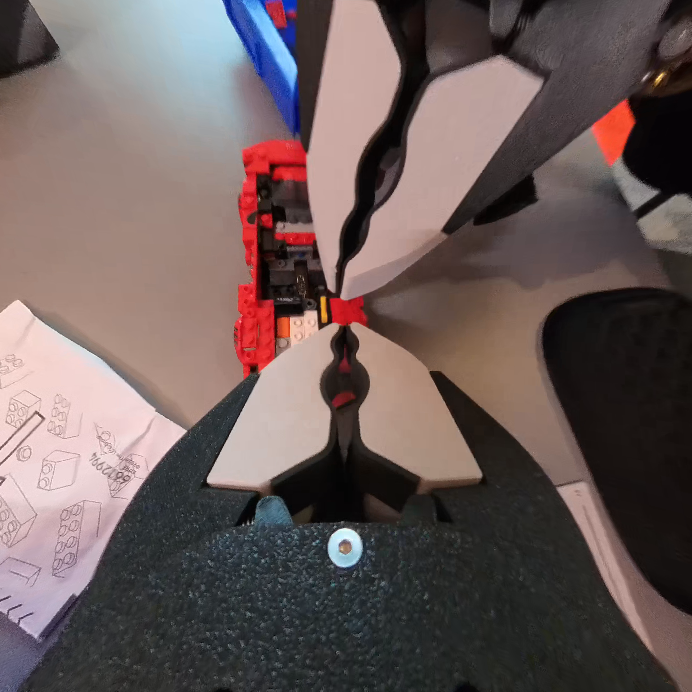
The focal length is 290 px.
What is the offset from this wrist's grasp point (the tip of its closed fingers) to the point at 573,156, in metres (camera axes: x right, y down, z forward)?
(0.206, -0.163, 0.118)

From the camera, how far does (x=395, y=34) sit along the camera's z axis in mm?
79

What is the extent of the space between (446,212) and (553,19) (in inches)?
1.72

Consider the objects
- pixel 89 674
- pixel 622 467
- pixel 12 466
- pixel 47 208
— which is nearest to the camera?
pixel 89 674

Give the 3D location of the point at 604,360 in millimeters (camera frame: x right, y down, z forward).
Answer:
(155, 9, 175)

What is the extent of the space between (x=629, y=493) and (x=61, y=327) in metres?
0.326

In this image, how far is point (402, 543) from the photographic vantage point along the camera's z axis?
5.0 centimetres

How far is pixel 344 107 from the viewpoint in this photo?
9.3 cm

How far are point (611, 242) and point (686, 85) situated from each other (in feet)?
0.420

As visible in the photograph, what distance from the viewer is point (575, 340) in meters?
0.181

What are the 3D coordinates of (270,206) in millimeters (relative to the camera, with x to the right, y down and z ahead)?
(-45, -83, 174)

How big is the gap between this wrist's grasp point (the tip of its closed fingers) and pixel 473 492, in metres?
0.096

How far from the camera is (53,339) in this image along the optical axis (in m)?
0.157

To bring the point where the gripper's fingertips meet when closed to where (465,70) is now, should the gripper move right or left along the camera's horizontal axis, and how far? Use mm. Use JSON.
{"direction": "right", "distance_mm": 31}

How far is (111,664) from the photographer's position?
0.039m

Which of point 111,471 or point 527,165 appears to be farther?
point 111,471

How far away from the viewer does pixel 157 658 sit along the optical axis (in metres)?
0.039

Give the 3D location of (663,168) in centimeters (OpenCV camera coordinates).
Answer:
(23.1, -12.9, 21.1)

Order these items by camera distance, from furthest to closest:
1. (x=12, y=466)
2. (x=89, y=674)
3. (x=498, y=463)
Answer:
(x=12, y=466) → (x=498, y=463) → (x=89, y=674)

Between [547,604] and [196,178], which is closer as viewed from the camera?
[547,604]

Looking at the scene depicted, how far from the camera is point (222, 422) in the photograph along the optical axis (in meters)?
0.079

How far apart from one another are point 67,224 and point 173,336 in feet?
0.355

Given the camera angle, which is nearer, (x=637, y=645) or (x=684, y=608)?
(x=637, y=645)

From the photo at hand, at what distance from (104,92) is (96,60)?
0.040 meters

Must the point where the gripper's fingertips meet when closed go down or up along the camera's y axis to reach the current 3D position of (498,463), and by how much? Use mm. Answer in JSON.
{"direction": "down", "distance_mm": 36}

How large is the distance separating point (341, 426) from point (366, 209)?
112 mm

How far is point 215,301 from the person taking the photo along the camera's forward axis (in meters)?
0.181
